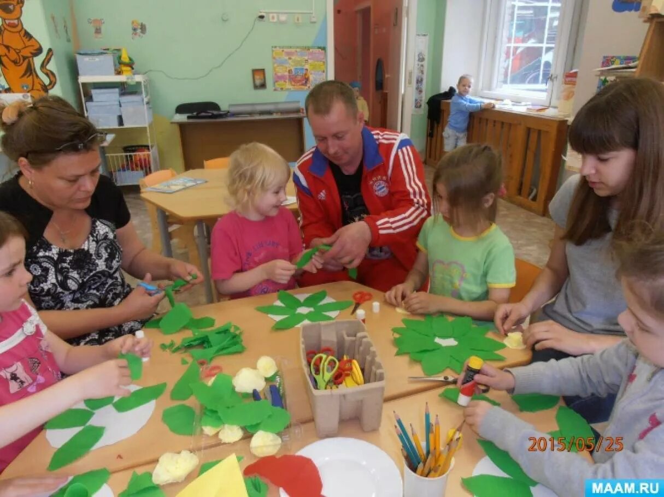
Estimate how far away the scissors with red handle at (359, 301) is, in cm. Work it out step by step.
Edge pixels: (351, 314), (372, 295)
Physical size across the line of sight ~ 8.3 cm
Size in the image = sqrt((372 - 351)**2 + (314 - 295)**2) = 28 px
Focal length ~ 460 px
Distance from the camera = focal length * physical size / size in the image = 460 * 8.3 / 28 = 136.4 cm
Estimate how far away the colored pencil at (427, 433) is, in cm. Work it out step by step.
Edge pixels: (426, 403), (426, 457)
Physical size across the line of sight ~ 8.5 cm
Size in the image = 457 - 403 = 54 px
Distance from the camera = focal length * physical size / size in the image = 460 * 8.5 / 54 = 72.4 cm
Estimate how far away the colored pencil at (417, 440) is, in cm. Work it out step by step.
Edge pixels: (410, 423), (424, 461)
Physical size across the line of sight ~ 6.3 cm
Size in the image = sqrt((424 - 410)**2 + (461 - 423)**2) = 40 px
Distance from the camera = focal length * physical size / size in the image = 460 * 6.3 / 40 = 72.5 cm
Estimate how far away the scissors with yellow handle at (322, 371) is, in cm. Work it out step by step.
Edge pixels: (324, 352), (324, 389)
Physical size across the line of sight ~ 7.1 cm
Size in the image = 389 - 352 = 37 px
Distance from the camera = focal length * physical size / size in the image = 460 * 7.1 / 37 = 88.3 cm
